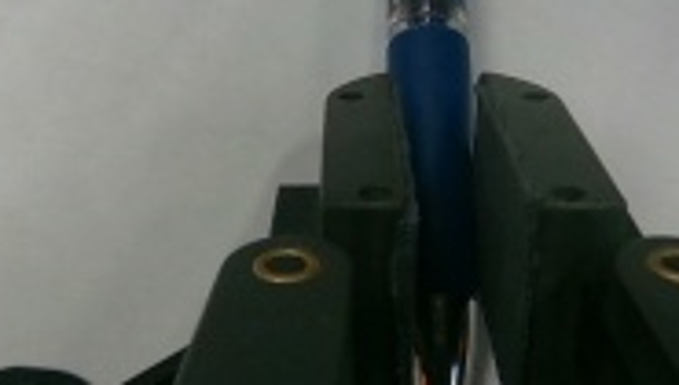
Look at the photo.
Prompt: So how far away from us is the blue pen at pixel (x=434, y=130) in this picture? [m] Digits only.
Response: 0.096

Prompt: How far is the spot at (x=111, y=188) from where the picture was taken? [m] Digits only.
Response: 0.112

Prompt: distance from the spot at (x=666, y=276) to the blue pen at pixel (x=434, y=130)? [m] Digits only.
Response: 0.037

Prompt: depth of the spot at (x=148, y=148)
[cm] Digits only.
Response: 11.5

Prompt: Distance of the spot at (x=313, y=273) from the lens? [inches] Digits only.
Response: 2.8

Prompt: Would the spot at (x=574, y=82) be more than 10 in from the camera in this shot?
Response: No

